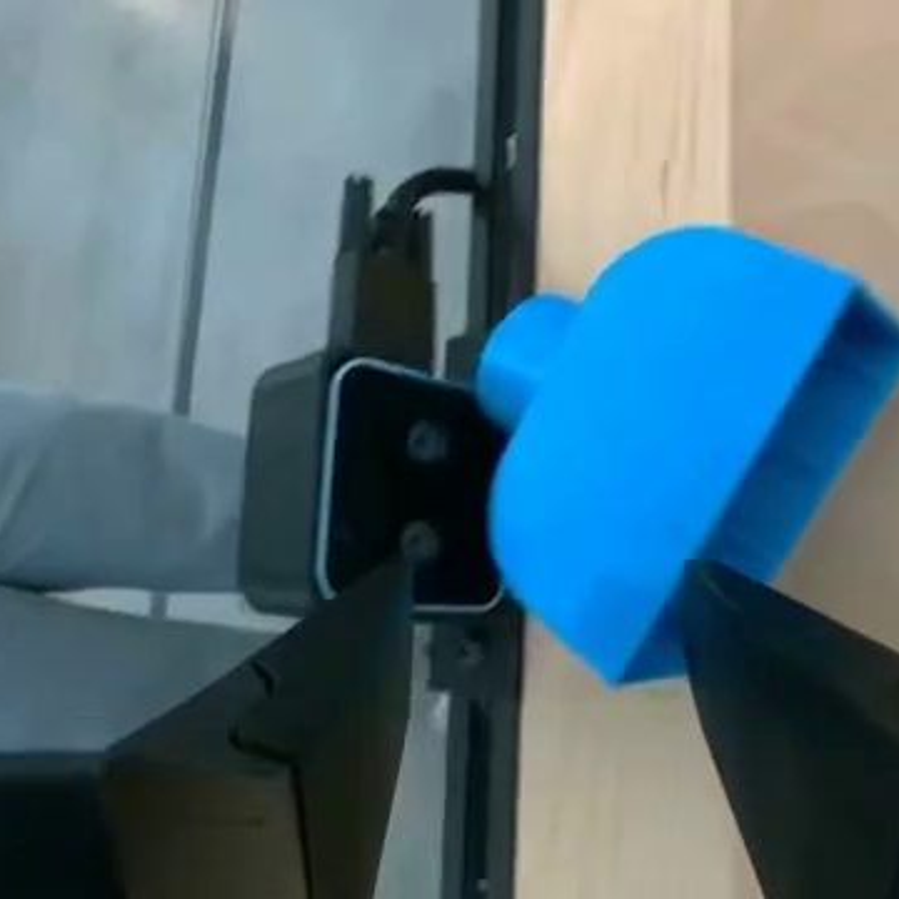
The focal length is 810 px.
Measured side to side, is the blue block near <690, 390> larger than 4 centimeters? yes
